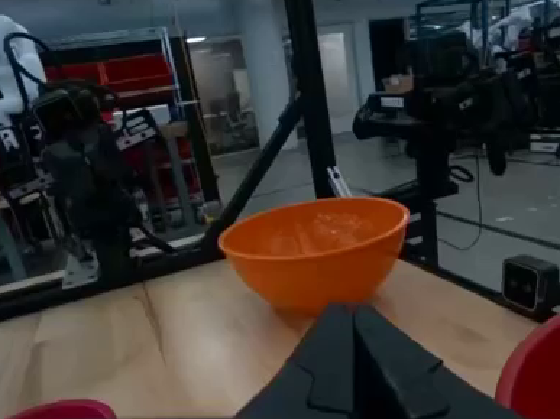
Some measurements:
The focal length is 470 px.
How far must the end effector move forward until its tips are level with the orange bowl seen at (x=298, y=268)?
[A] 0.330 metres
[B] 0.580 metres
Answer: A
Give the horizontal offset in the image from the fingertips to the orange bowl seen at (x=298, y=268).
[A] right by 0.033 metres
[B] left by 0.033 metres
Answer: B
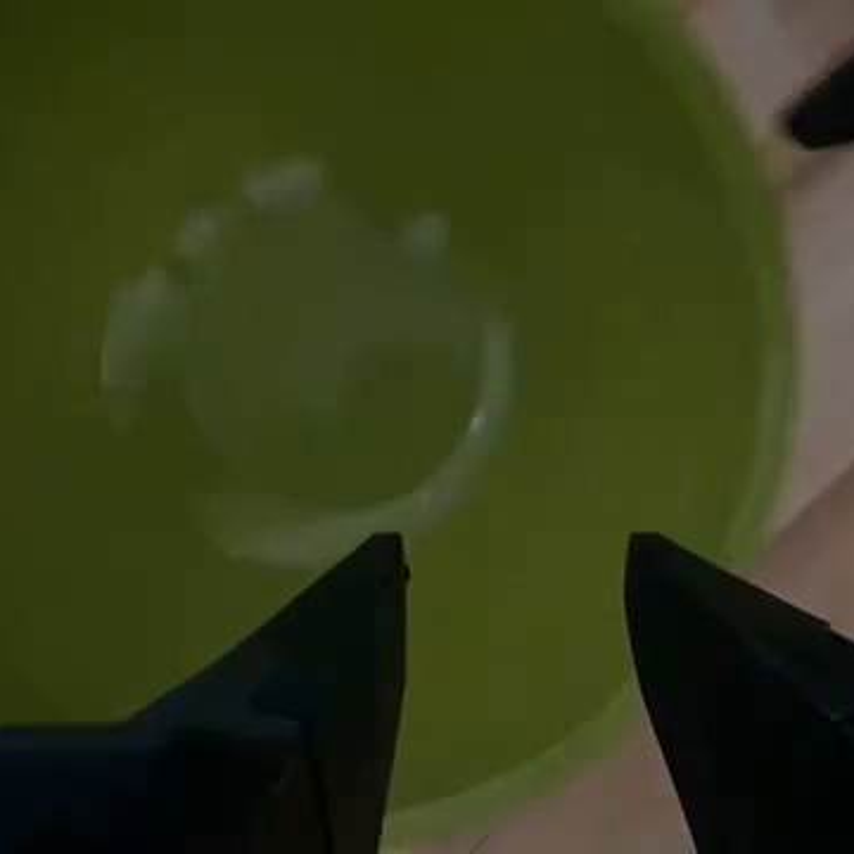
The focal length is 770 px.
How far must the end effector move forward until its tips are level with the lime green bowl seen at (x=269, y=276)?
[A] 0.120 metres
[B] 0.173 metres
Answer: A
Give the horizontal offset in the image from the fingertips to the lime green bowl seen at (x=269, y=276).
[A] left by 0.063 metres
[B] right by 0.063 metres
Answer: A
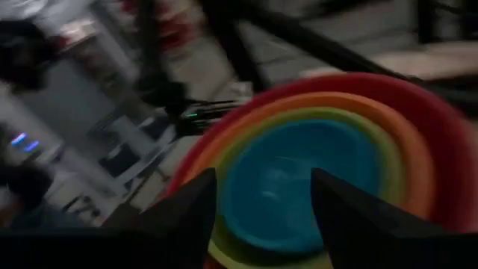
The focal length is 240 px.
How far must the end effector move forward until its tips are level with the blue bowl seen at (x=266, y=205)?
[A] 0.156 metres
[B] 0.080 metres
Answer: B
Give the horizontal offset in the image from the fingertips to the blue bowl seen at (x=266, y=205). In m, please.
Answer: right by 0.012 metres
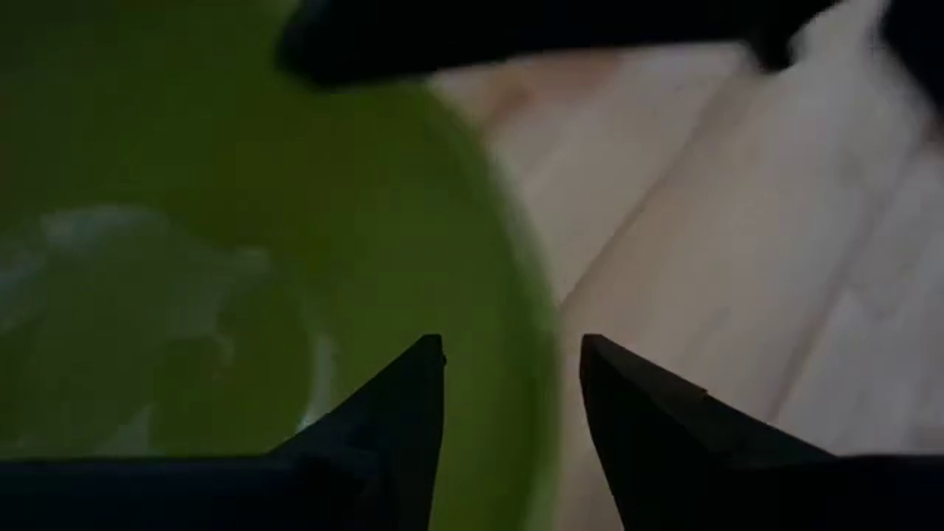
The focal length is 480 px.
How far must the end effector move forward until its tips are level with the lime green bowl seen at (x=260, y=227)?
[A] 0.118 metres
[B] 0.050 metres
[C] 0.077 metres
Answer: C
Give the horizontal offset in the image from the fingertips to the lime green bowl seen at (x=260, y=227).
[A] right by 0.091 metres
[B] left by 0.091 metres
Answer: B
